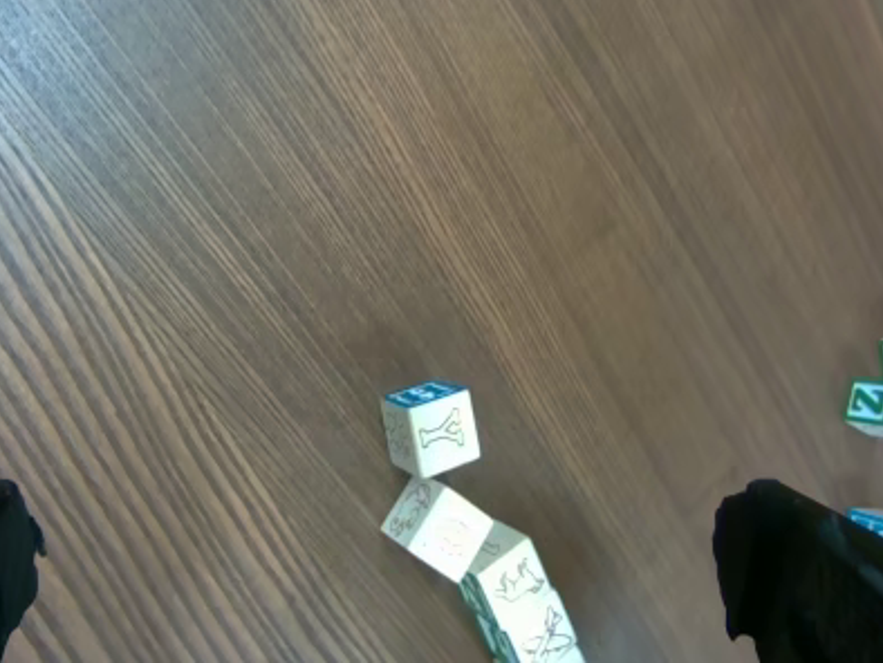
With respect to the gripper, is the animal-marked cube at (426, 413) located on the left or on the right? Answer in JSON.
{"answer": "right"}
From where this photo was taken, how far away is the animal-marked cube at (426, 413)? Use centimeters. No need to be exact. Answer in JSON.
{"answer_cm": 30}
